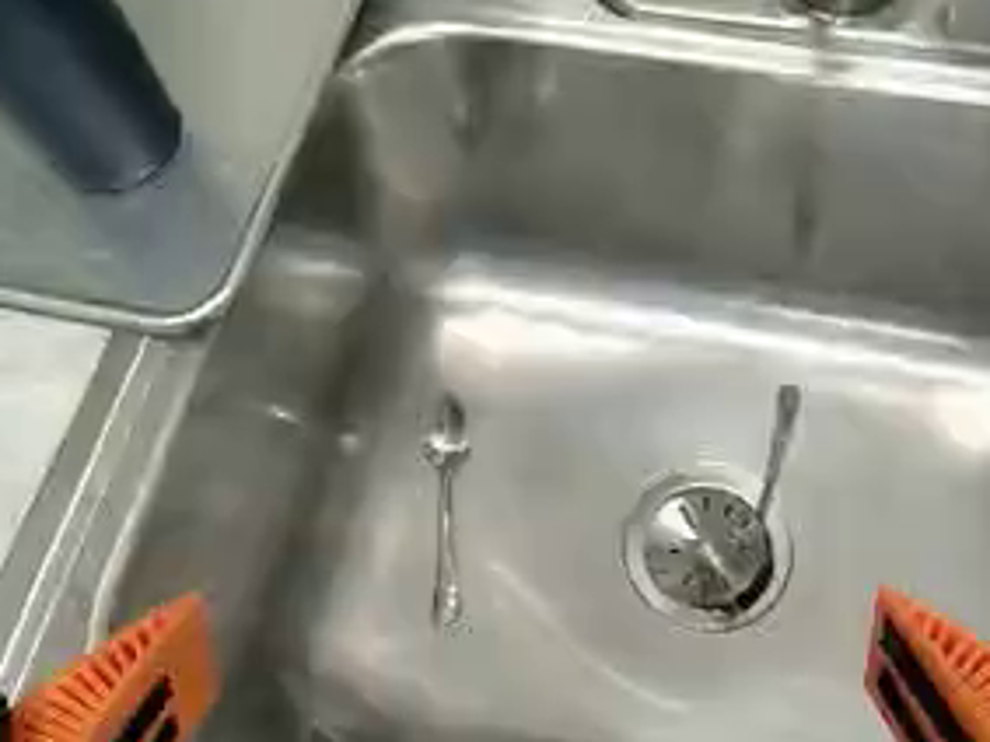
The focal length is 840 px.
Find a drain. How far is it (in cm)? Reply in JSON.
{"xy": [704, 561], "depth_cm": 55.6}
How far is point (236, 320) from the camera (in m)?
0.430
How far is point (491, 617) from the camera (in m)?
0.547
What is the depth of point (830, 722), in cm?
51.2
